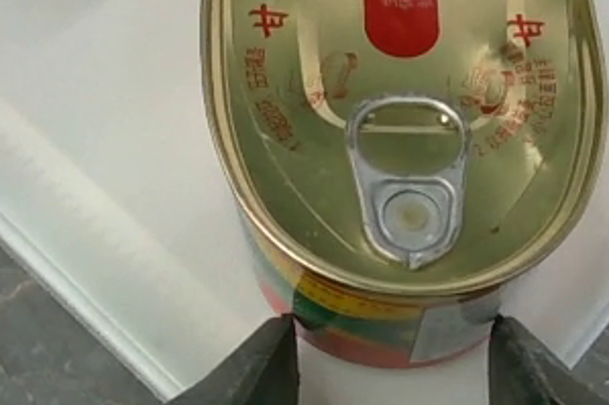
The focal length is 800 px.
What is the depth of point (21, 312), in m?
0.47
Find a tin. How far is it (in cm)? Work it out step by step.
Location: (404, 72)
Opposite edges: (204, 65), (601, 65)
Size in the image = 601 − 204 = 397 px
Actual size ≈ 6.9 cm
Depth = focal length × actual size ÷ size in the image = 800 × 6.9 ÷ 397 = 13.9 cm
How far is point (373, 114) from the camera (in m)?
0.13
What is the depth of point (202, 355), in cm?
15.6
